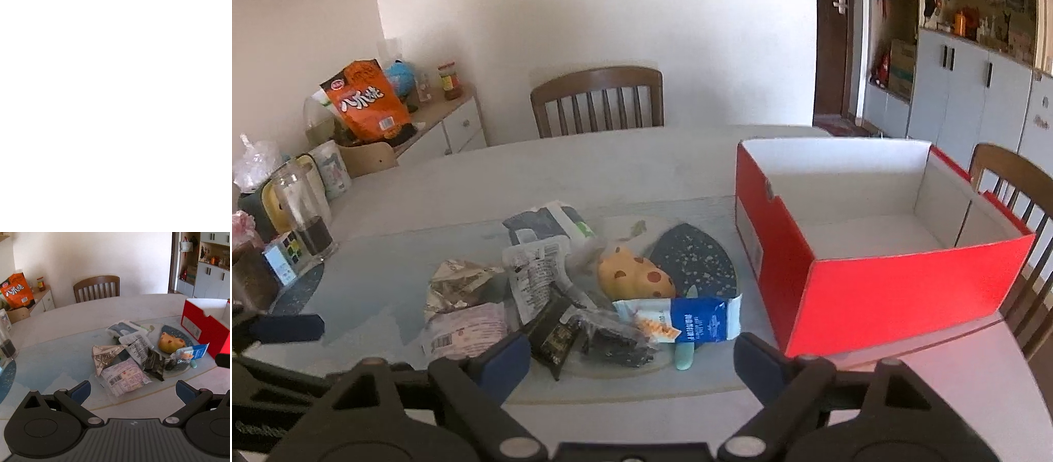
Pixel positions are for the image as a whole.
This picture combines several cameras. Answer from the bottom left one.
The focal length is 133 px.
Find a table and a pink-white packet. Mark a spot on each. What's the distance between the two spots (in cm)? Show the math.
Table: pixel (96, 310), depth ≈ 57.4 cm
Pink-white packet: pixel (125, 377), depth ≈ 26.3 cm
Gap across the image ≈ 28.3 cm
Depth gap = 57.4 − 26.3 = 31.1 cm
Total distance = √(gap across the image² + depth gap²) = √(28.3² + 31.1²) = 42.0 cm
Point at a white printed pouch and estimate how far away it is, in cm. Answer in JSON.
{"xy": [136, 346], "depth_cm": 33.1}
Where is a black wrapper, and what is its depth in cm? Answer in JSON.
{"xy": [153, 364], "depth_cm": 28.9}
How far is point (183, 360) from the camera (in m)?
0.30
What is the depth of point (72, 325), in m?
0.48
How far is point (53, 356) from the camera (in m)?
0.35
